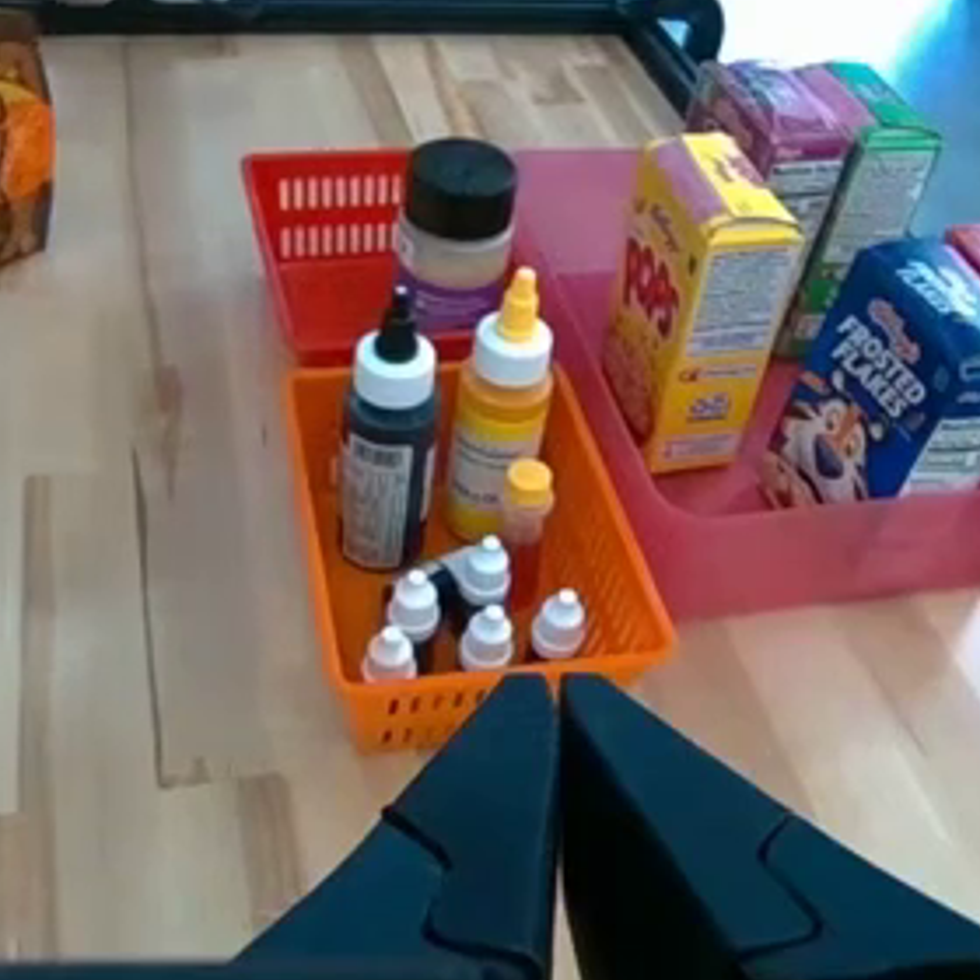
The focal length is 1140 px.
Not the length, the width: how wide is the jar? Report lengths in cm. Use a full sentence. To fit around the jar, the fingers should spread 4.5 cm.
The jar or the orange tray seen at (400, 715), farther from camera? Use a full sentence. Ranking the jar and the orange tray seen at (400, 715) by depth, the farther comes out as the jar.
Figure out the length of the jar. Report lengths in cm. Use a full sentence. The length of the jar is about 7.4 cm.
